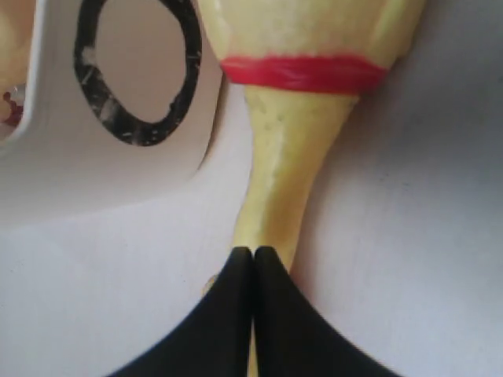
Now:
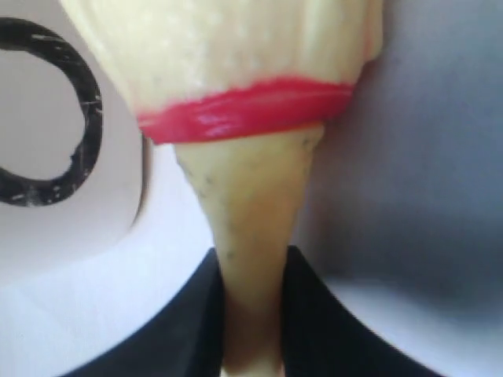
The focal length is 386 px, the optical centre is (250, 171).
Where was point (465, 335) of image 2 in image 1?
out of view
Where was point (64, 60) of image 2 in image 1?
[182, 12]
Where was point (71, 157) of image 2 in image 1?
[170, 105]
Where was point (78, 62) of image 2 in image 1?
[191, 16]
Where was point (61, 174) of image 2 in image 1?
[160, 119]
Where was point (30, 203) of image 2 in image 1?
[134, 142]
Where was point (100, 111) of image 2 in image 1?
[198, 66]
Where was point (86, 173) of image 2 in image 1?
[177, 123]
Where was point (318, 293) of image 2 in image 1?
on the gripper
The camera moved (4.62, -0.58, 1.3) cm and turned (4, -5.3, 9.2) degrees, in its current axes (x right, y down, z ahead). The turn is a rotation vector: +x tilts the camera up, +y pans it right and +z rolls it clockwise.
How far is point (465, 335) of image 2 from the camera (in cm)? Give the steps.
In image 1: out of view, so can't triangulate
Depth ≈ 10.1 cm
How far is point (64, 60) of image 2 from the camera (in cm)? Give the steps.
In image 1: (182, 12)
Lens distortion: small
Corrected for the turn = (182, 12) rotated by (-4, 5.3, -9.2) degrees = (198, 54)
Shift in x = 198 - 64 = 134 px
Pixels from centre = 198 - 250 = -52 px
Depth = (focal length × move right - pixels from centre × move ahead) / shift = (386 × 4.62 - (-52) × 1.3) / 134 = (1783.32 - (-67.6)) / 134 = 1850.92 / 134 = 13.8 cm
